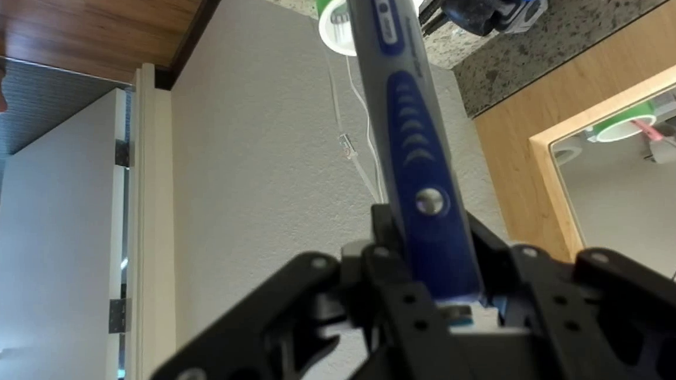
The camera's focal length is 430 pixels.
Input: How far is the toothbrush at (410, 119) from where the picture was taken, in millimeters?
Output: 145
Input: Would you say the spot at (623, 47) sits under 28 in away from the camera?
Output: yes
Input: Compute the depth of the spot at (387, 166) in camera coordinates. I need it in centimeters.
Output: 14.5
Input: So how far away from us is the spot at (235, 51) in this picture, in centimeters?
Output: 125.8
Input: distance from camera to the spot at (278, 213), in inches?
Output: 37.7
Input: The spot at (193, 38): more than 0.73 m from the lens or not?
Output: yes
